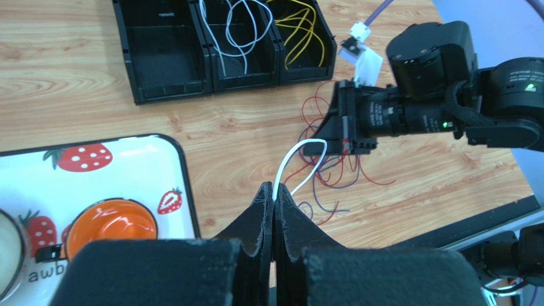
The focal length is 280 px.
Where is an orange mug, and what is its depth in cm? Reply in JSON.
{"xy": [116, 219], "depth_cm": 35.5}
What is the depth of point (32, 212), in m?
0.35
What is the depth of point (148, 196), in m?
0.40
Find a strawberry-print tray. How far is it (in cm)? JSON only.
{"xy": [59, 177], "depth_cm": 37.4}
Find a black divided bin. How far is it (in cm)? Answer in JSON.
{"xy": [163, 41], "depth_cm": 49.6}
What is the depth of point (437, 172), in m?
0.59
